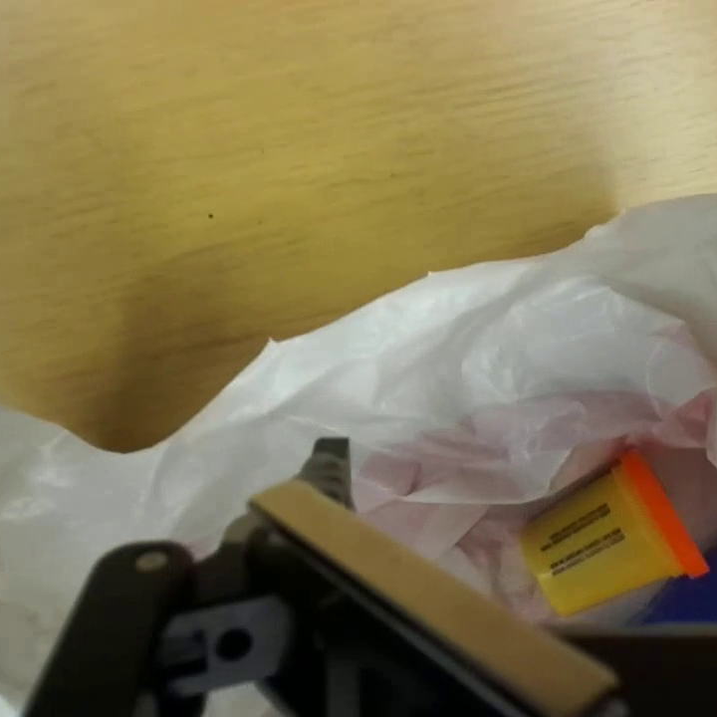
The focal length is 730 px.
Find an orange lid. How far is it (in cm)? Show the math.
Location: (662, 513)
Opposite edges: (625, 451), (701, 575)
Size in pixels = sqrt((701 - 625)**2 + (575 - 451)**2) = 145 px
True size ~ 4.7 cm
Depth = focal length * true size / size in pixels = 730 * 4.7 / 145 = 23.7 cm
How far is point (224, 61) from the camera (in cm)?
23.8
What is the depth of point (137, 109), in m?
0.240
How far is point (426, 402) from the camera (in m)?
0.250
